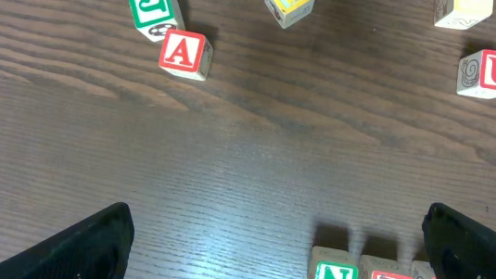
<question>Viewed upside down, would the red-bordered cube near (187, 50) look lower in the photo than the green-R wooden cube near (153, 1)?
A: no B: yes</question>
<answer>A</answer>
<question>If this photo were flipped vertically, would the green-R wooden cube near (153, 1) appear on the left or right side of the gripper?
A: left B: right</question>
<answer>A</answer>
